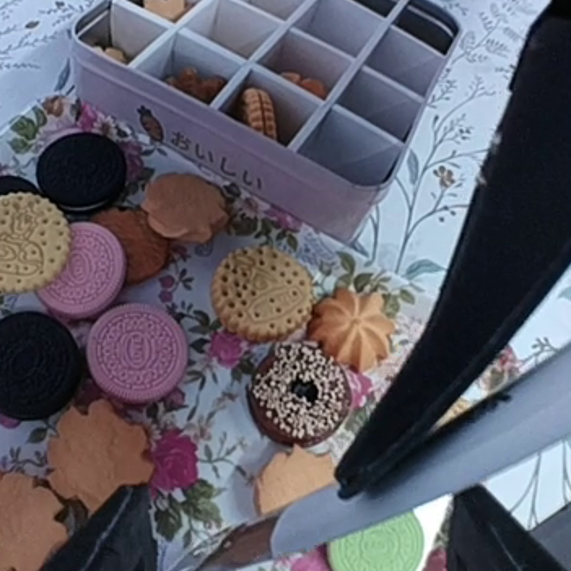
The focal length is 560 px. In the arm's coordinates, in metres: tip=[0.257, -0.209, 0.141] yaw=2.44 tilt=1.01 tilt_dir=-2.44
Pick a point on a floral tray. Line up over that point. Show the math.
Floral tray: at (209, 449)
Going straight down, the gripper lands at: (299, 513)
Error right in the image ≈ -0.005 m
Error up in the image ≈ 0.032 m
Image right, in the arm's axes = (cos(yaw), sin(yaw)) = (cos(2.44), sin(2.44)) = (-0.764, 0.645)
Image up, in the arm's axes = (-sin(yaw), cos(yaw)) = (-0.645, -0.764)
Move = error right * image right + error up * image up = -0.005 * (-0.764, 0.645) + 0.032 * (-0.645, -0.764) = (-0.017, -0.028) m
New position = tip + move = (0.257, -0.209) + (-0.017, -0.028) = (0.240, -0.237) m
Length of the move = sqrt((-0.017)^2 + (-0.028)^2) = 0.033 m
Lined up already (within 0.02 m)? 0.033 >= 0.02, so no
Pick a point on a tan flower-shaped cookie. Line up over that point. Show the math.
Tan flower-shaped cookie: at (100, 451)
Going straight down, the gripper lands at: (299, 513)
Error right in the image ≈ -0.050 m
Error up in the image ≈ 0.025 m
Image right, in the arm's axes = (cos(yaw), sin(yaw)) = (cos(2.44), sin(2.44)) = (-0.764, 0.645)
Image up, in the arm's axes = (-sin(yaw), cos(yaw)) = (-0.645, -0.764)
Move = error right * image right + error up * image up = -0.050 * (-0.764, 0.645) + 0.025 * (-0.645, -0.764) = (0.022, -0.051) m
New position = tip + move = (0.257, -0.209) + (0.022, -0.051) = (0.279, -0.260) m
Length of the move = sqrt(0.022^2 + (-0.051)^2) = 0.056 m
Lined up already (within 0.02 m)? 0.056 >= 0.02, so no
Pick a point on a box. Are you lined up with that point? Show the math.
Box: at (298, 10)
Going straight down, the gripper lands at: (299, 513)
Error right in the image ≈ 0.022 m
Error up in the image ≈ 0.266 m
Image right, in the arm's axes = (cos(yaw), sin(yaw)) = (cos(2.44), sin(2.44)) = (-0.764, 0.645)
Image up, in the arm's axes = (-sin(yaw), cos(yaw)) = (-0.645, -0.764)
Move = error right * image right + error up * image up = 0.022 * (-0.764, 0.645) + 0.266 * (-0.645, -0.764) = (-0.188, -0.189) m
New position = tip + move = (0.257, -0.209) + (-0.188, -0.189) = (0.069, -0.398) m
Length of the move = sqrt((-0.188)^2 + (-0.189)^2) = 0.267 m
Lined up (within 0.02 m)? 0.267 >= 0.02, so no
